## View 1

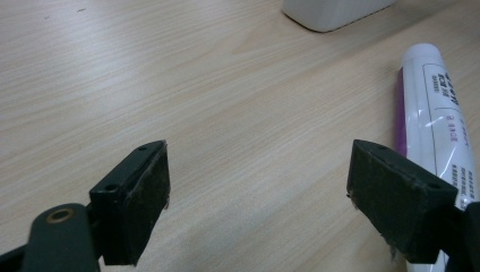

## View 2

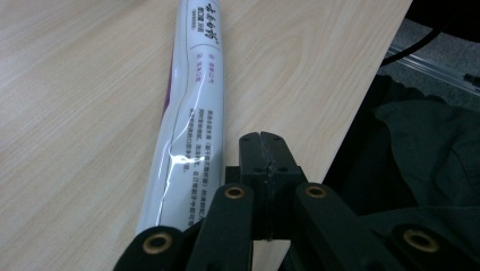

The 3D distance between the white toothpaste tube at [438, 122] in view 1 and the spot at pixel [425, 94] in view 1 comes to 2.5 cm.
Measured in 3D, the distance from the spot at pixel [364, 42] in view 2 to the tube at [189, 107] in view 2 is 15.3 cm.
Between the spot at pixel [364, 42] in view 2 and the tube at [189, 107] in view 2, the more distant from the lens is the spot at pixel [364, 42] in view 2.
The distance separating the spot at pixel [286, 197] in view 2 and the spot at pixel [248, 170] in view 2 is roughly 1.4 cm.
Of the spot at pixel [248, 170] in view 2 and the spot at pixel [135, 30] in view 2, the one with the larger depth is the spot at pixel [135, 30] in view 2.
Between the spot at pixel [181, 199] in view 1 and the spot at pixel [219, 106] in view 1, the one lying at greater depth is the spot at pixel [219, 106] in view 1.
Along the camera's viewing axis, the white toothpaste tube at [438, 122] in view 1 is 14.2 cm out.
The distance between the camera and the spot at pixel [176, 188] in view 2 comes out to 10.3 cm.
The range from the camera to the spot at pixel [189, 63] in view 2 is 13.1 cm.
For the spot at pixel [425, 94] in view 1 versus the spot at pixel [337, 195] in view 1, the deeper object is the spot at pixel [425, 94] in view 1.
